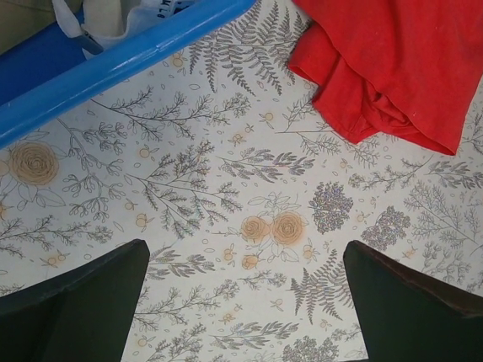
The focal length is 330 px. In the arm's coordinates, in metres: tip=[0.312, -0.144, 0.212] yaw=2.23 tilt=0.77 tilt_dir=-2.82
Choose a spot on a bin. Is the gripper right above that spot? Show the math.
Bin: pixel (109, 63)
Spot straight below the gripper: (187, 195)
Gap right in the picture ~ -0.058 m
Gap up in the picture ~ 0.095 m
Picture right, in the arm's axes = (cos(yaw), sin(yaw)) = (cos(2.23), sin(2.23)) = (-0.612, 0.790)
Picture up, in the arm's axes = (-sin(yaw), cos(yaw)) = (-0.790, -0.612)
Move = gap right * picture right + gap up * picture up = -0.058 * (-0.612, 0.790) + 0.095 * (-0.790, -0.612) = (-0.040, -0.104) m
Target = tip + move = (0.312, -0.144) + (-0.040, -0.104) = (0.272, -0.248) m
Length of the move = sqrt((-0.040)**2 + (-0.104)**2) = 0.111 m
Lined up (within 0.02 m)? 0.111 >= 0.02, so no
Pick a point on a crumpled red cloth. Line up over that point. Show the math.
Crumpled red cloth: pixel (403, 59)
Spot straight below the gripper: (187, 195)
Gap right in the picture ~ 0.233 m
Gap up in the picture ~ 0.146 m
Picture right, in the arm's axes = (cos(yaw), sin(yaw)) = (cos(2.23), sin(2.23)) = (-0.612, 0.790)
Picture up, in the arm's axes = (-sin(yaw), cos(yaw)) = (-0.790, -0.612)
Move = gap right * picture right + gap up * picture up = 0.233 * (-0.612, 0.790) + 0.146 * (-0.790, -0.612) = (-0.258, 0.095) m
Target = tip + move = (0.312, -0.144) + (-0.258, 0.095) = (0.054, -0.049) m
Length of the move = sqrt((-0.258)**2 + 0.095**2) = 0.275 m
Already lined up (within 0.02 m)? 0.275 >= 0.02, so no
